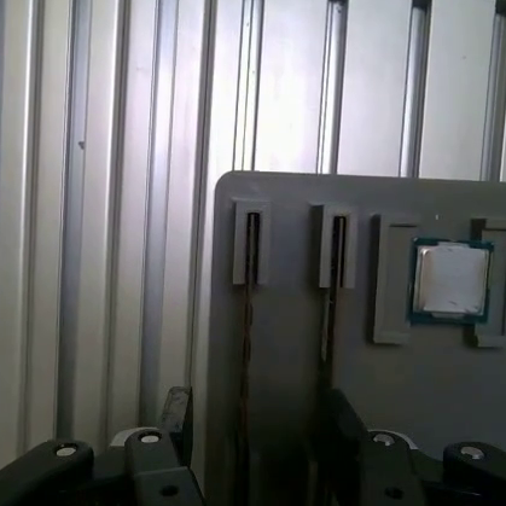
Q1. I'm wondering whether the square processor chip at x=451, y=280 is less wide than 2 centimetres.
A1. no

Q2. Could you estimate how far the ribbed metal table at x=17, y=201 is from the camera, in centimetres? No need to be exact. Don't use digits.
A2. twenty-two centimetres

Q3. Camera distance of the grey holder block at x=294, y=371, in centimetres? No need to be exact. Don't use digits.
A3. twenty-two centimetres

